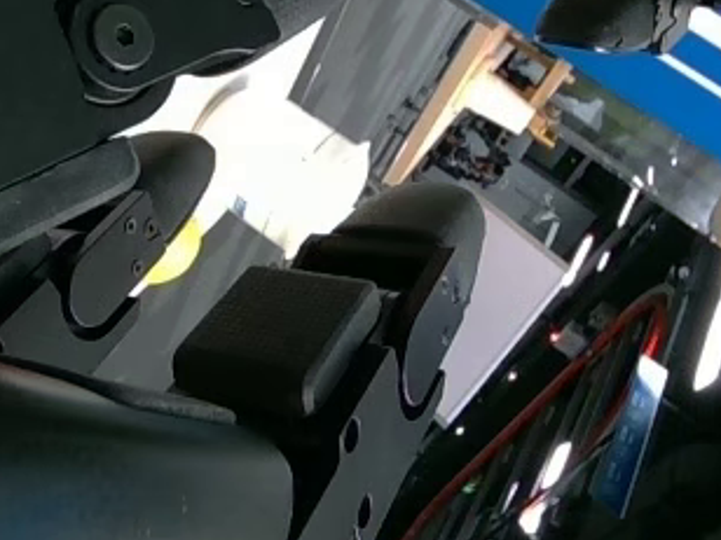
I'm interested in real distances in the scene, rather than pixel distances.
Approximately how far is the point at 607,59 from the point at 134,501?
119.6 cm

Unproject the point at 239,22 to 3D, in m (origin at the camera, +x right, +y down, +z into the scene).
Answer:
(-0.013, -0.027, 0.096)

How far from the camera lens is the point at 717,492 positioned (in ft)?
12.020

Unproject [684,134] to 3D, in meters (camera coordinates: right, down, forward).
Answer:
(0.408, -0.173, 1.187)

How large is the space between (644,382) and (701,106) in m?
3.254

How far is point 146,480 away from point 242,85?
1.846 feet

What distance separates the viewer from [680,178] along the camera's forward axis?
151.4 centimetres

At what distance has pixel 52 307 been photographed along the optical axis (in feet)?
0.440

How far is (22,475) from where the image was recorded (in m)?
0.065

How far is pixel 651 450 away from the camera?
13.626ft

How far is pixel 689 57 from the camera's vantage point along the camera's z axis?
1120 millimetres

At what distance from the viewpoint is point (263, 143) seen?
1.847ft

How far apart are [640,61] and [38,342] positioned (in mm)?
1136

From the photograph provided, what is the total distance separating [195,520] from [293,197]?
48.0 cm

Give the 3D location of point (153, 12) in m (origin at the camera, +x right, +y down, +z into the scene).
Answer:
(-0.021, -0.026, 0.089)

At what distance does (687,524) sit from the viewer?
3660 millimetres

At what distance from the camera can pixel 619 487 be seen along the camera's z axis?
408.3 centimetres
